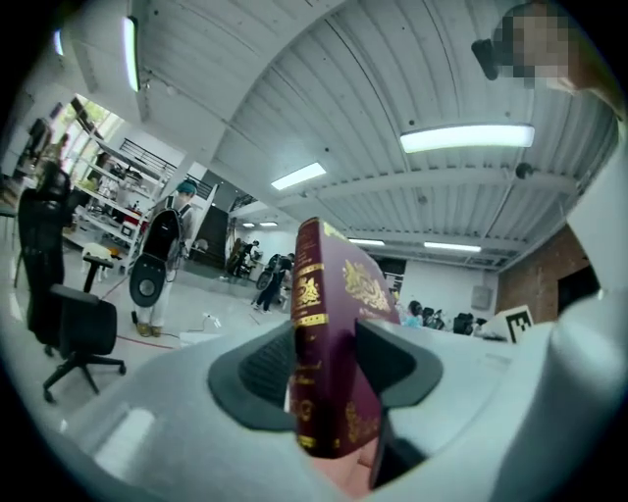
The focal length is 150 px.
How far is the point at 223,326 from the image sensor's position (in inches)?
69.92

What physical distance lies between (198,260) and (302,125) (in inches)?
194.03

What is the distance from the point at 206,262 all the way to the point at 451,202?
6601 mm

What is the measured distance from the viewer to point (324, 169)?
1751 millimetres

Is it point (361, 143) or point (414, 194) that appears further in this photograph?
point (414, 194)

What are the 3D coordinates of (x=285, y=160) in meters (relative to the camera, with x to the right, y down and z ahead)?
(-0.615, -1.531, 2.312)

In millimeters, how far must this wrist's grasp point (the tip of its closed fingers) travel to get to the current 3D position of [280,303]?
4261

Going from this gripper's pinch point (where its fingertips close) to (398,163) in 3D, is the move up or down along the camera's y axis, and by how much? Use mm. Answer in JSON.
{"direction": "up", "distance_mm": 1193}

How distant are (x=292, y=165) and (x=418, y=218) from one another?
2.64m

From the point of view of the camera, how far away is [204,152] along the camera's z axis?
2434 millimetres

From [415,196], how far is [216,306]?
4.04 metres

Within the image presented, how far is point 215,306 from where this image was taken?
2.31 metres

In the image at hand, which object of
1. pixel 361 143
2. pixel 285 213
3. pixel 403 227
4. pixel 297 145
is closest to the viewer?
pixel 361 143

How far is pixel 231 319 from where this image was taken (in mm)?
2125

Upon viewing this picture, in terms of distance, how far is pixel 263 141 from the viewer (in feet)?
6.47

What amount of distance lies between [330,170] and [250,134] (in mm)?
1408

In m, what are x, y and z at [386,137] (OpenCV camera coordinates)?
(0.761, -1.290, 1.404)

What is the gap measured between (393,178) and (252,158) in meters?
2.51

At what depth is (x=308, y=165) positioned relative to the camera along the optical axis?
5.756ft

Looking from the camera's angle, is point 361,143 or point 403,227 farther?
point 403,227

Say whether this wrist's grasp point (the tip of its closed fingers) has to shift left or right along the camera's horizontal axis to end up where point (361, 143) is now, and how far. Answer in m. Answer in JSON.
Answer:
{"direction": "right", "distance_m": 0.509}

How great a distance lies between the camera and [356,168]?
204.9 cm

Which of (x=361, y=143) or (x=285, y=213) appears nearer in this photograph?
(x=361, y=143)

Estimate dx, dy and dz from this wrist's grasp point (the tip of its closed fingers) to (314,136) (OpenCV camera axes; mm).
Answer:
(-89, -1551, 1598)

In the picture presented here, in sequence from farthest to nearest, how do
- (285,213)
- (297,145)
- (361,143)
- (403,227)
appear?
(285,213) → (403,227) → (297,145) → (361,143)

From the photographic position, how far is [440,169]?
1.45m

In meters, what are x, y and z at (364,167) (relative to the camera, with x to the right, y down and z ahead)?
(0.648, -1.200, 1.979)
